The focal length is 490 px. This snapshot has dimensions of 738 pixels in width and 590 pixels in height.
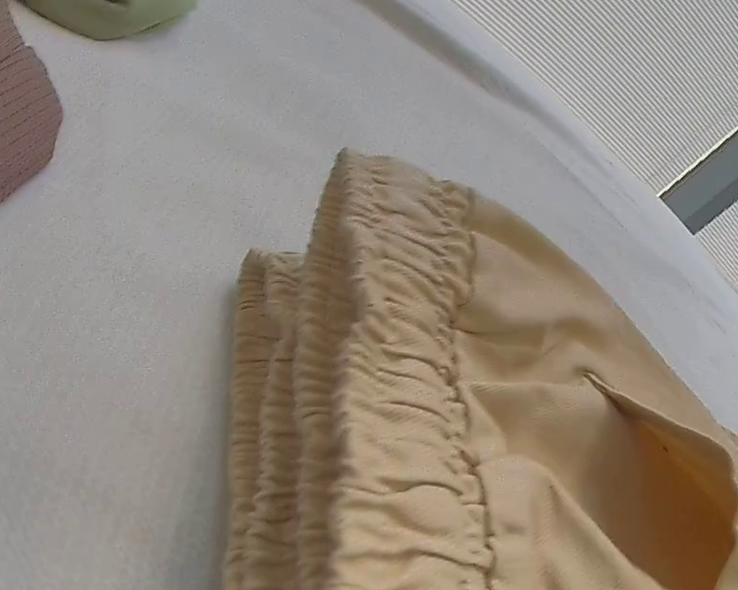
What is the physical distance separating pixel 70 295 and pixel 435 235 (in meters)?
0.080

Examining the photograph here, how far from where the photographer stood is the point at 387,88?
289 mm

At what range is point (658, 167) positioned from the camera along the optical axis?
1.216m

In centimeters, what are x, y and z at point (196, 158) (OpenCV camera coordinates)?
(-5.4, -4.3, 15.3)

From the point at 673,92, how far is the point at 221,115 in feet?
4.312

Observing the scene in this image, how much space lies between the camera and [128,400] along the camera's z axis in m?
0.094

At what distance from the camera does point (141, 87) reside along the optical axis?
0.161 metres

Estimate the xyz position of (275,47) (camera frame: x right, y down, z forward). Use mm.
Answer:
(-49, -122, 237)

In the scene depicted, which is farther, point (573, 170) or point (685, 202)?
point (685, 202)

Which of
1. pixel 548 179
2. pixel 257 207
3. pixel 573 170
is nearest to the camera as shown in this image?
pixel 257 207

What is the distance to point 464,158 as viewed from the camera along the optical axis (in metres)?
0.289

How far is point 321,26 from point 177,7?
0.443ft

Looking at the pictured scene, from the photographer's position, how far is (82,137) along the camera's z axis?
0.433 feet

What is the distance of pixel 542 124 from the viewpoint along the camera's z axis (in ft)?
1.763

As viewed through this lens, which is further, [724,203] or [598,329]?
[724,203]

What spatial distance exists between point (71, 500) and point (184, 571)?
0.076 feet

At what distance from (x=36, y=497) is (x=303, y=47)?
24.8cm

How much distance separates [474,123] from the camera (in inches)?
13.92

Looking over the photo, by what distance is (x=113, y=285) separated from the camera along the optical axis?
0.358ft

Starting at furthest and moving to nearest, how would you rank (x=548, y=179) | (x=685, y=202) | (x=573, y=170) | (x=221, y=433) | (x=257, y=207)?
1. (x=685, y=202)
2. (x=573, y=170)
3. (x=548, y=179)
4. (x=257, y=207)
5. (x=221, y=433)

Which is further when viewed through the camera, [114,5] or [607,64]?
[607,64]

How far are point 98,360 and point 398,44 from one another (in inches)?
13.90

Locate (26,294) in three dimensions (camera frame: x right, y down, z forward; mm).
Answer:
(-73, -2, 96)
